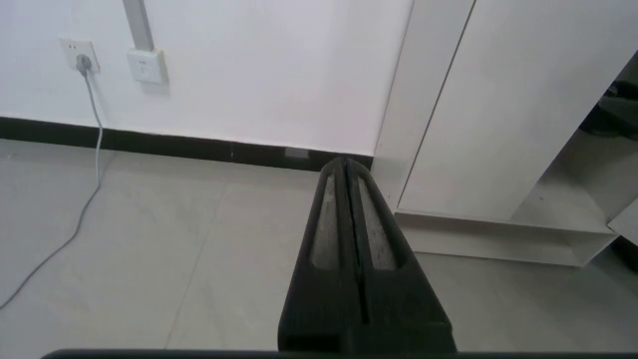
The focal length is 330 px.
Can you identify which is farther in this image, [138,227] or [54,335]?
[138,227]

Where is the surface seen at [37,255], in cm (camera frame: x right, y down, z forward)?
(-61.9, 15.7, 71.4)

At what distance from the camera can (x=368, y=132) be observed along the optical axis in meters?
0.916

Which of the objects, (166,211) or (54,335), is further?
(166,211)

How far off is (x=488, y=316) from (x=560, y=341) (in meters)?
0.159

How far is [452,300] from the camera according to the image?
75.5 cm

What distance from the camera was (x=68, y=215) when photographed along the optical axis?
79.2 cm

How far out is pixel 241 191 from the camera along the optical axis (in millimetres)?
899

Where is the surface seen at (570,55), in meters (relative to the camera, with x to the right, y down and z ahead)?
(0.387, -0.197, 0.488)

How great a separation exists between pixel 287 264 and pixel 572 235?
2.469 feet

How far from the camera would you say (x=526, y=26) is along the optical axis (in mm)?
462

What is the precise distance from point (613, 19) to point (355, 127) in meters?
0.554

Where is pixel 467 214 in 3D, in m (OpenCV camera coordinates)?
(0.338, 0.068, 0.729)

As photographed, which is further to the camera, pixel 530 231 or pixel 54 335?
pixel 530 231

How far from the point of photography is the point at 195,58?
0.793 m

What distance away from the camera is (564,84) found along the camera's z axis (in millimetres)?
519

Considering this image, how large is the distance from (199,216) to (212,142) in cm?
22.7

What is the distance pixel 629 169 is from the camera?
2.346 feet

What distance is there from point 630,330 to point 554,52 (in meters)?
0.715

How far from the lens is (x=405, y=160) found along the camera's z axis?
66.4 centimetres

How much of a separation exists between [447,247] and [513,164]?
294mm
